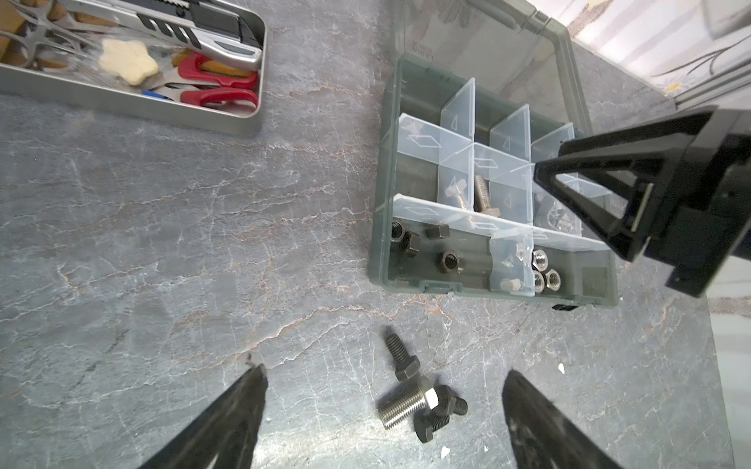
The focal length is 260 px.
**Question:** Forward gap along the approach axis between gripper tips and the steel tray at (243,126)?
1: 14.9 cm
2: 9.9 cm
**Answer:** 1

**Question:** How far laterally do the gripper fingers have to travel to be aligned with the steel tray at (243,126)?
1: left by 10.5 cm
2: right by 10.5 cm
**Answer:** 1

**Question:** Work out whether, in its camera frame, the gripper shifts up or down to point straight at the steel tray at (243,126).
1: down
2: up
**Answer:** 2

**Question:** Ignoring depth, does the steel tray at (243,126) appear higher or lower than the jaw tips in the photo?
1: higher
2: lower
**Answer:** 1

